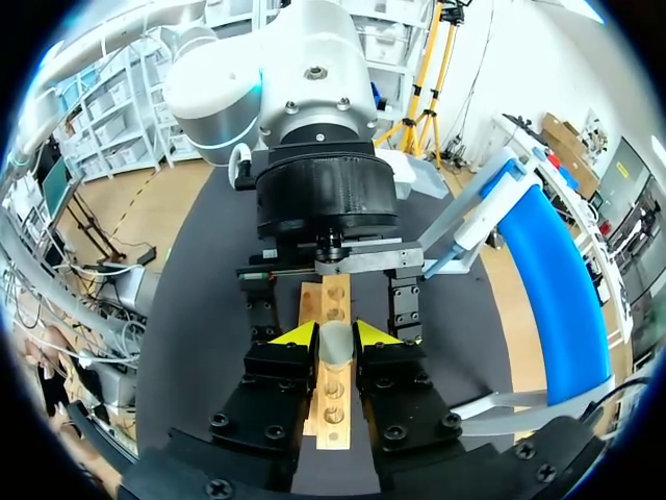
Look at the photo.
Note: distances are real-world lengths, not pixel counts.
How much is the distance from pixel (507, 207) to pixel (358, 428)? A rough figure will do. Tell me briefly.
roughly 34 centimetres
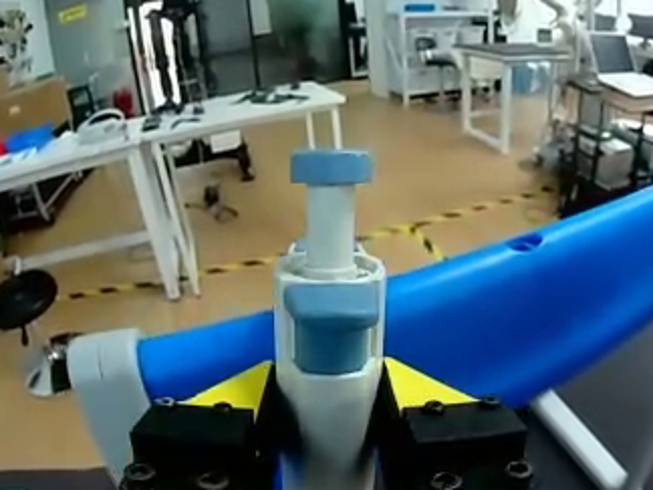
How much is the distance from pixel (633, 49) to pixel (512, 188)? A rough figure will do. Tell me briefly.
roughly 340 centimetres
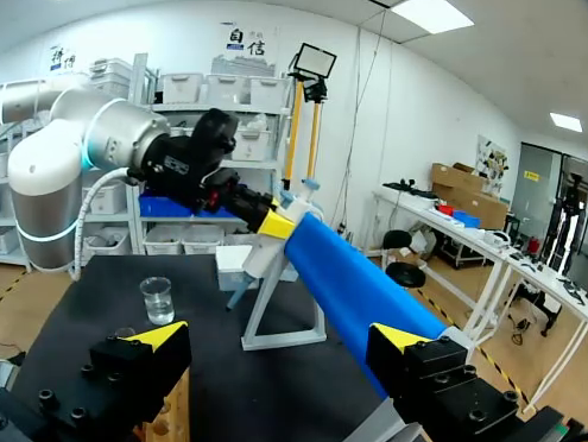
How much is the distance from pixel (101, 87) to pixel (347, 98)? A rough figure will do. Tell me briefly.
roughly 228 centimetres
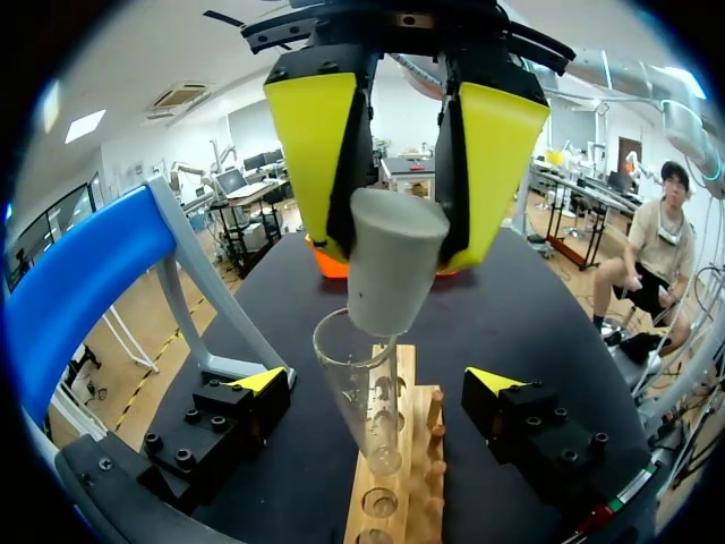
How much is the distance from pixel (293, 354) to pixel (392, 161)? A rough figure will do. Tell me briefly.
roughly 232 centimetres
